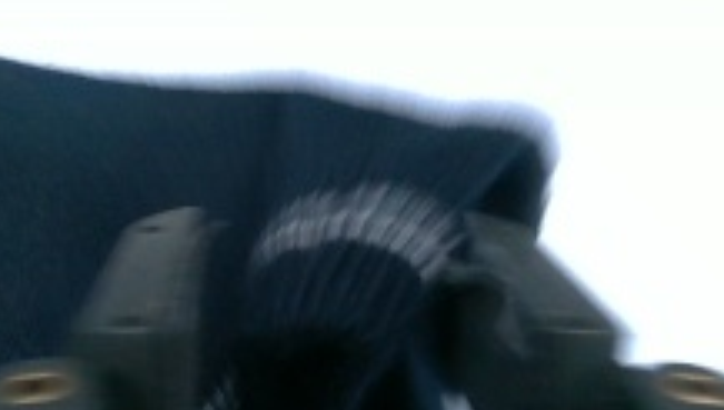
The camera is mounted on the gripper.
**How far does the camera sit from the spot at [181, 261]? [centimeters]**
Its depth is about 9.3 centimeters.

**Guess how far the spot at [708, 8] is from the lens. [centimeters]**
Around 25.0 centimeters.

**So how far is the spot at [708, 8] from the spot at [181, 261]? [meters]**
Roughly 0.217 meters.

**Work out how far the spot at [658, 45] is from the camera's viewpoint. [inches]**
Looks like 9.3 inches.

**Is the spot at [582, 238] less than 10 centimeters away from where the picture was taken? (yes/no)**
No.

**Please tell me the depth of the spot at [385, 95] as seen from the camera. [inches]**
Estimated at 8.0 inches.

